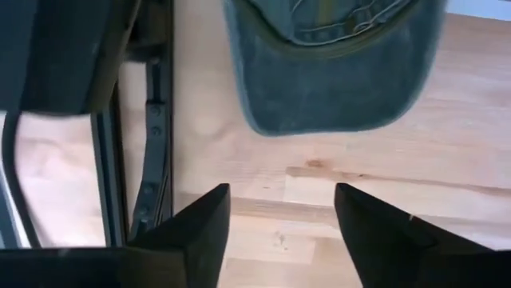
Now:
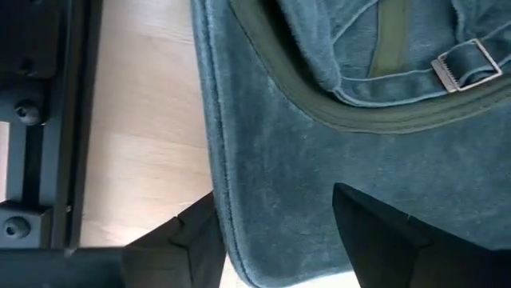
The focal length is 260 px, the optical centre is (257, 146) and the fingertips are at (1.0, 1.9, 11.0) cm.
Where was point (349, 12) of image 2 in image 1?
out of view
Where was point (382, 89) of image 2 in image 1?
[318, 35]
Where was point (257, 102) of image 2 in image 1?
[251, 48]
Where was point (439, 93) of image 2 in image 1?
[346, 36]
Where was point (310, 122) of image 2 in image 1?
[281, 53]
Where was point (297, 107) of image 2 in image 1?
[271, 48]
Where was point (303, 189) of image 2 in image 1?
[277, 87]
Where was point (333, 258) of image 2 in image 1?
[297, 125]
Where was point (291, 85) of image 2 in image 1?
[267, 37]
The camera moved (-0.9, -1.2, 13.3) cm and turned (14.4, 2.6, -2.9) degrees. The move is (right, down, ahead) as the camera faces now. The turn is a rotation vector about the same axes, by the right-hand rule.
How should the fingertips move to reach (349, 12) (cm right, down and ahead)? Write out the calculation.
Same point in image 1: out of view, so can't triangulate
Depth: about 10.7 cm
Right of the camera = (x - centre x) * depth / focal length = (349 - 257) * 10.7 / 260 = 3.8 cm
Down from the camera = (y - centre y) * depth / focal length = (12 - 146) * 10.7 / 260 = -5.5 cm
From the fingertips = (right, down, depth) - fingertips = (3.8, -5.5, 10.7) - (1.0, 1.9, 11.0) = (2.8, -7.4, -0.3) cm
Between the fingers? no
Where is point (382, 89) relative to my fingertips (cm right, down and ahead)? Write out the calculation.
Same point in image 1: (318, 35)
Lens distortion: small
Without the rotation = (318, 35) rotated by (-14.4, -2.6, 2.9) degrees = (305, 109)
Parallax in x = 305 - 382 = -77 px
Pixels from centre = 305 - 257 = 48 px
Depth = (focal length * move right - pixels from centre * move ahead) / parallax = (260 * (-0.9) - 48 * 13.3) / (-77) = (-234 - 638.4) / (-77) = -872.4 / (-77) = 11.3 cm
Right of the camera = (x - centre x) * depth / focal length = (382 - 257) * 11.3 / 260 = 5.4 cm
Down from the camera = (y - centre y) * depth / focal length = (89 - 146) * 11.3 / 260 = -2.5 cm
From the fingertips = (right, down, depth) - fingertips = (5.4, -2.5, 11.3) - (1.0, 1.9, 11.0) = (4.4, -4.4, 0.3) cm
Between the fingers? no
